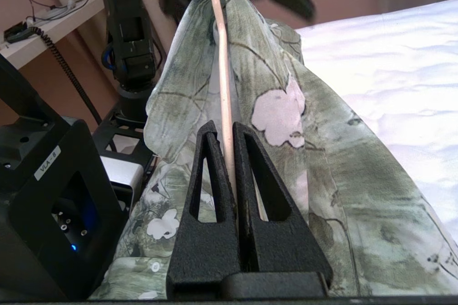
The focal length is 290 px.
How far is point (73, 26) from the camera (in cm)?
123.4
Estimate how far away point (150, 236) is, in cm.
39.3
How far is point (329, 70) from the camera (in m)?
0.579
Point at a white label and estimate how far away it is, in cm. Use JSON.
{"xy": [47, 163], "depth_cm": 28.1}
